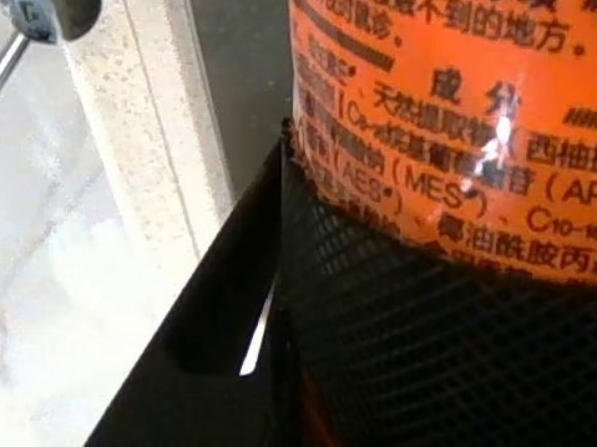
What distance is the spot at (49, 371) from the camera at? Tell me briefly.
About 0.728 meters from the camera.
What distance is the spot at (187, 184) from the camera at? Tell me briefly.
About 0.608 meters from the camera.
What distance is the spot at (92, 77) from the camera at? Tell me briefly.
About 0.585 meters from the camera.
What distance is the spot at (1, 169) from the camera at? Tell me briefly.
About 0.596 meters from the camera.
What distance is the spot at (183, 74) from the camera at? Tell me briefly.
About 0.517 meters from the camera.
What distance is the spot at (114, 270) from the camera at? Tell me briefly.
About 0.698 meters from the camera.
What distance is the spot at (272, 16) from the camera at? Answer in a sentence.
I'd say 0.501 meters.
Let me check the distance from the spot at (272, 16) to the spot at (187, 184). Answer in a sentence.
I'd say 0.159 meters.
